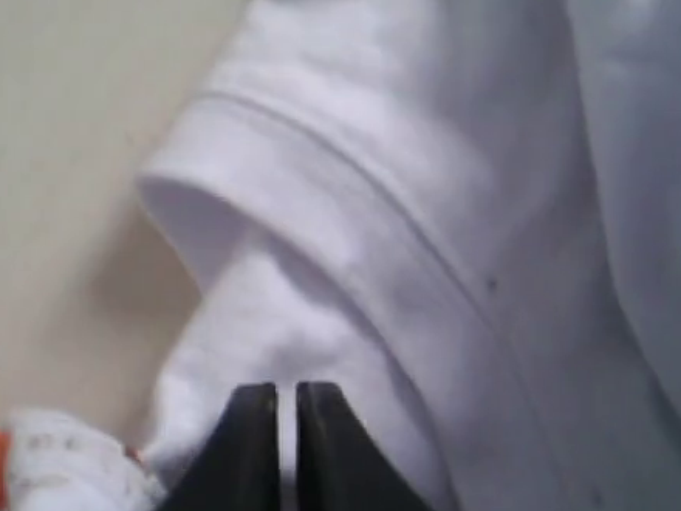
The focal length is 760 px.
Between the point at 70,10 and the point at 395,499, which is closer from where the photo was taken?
the point at 395,499

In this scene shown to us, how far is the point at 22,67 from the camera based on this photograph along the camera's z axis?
0.519 feet

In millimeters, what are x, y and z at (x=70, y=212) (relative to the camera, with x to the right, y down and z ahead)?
(-54, -8, 155)

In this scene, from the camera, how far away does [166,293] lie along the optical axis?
15.3cm

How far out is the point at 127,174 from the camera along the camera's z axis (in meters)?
0.156

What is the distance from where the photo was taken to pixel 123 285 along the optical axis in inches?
6.02

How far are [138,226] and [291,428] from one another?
5.4cm

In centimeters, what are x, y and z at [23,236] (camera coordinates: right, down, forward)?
(-6.4, -0.3, 15.5)

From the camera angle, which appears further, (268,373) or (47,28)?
(47,28)

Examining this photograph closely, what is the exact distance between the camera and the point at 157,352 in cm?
15.1

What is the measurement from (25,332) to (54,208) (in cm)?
2.5

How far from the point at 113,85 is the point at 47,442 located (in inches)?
2.92

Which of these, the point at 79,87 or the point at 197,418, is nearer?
the point at 197,418

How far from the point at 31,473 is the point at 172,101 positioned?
77mm

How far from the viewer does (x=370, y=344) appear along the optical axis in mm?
134

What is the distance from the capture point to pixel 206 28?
0.520 feet

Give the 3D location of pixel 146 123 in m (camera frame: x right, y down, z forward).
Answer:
(-0.040, -0.027, 0.157)

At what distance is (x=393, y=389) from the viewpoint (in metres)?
0.134

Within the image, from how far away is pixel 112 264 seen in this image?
15.3cm

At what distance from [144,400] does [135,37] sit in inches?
2.90

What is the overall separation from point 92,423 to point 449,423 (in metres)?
0.069

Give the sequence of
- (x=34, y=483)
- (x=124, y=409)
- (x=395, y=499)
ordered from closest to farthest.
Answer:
(x=395, y=499), (x=34, y=483), (x=124, y=409)

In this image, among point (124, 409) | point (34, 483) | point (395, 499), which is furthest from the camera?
point (124, 409)
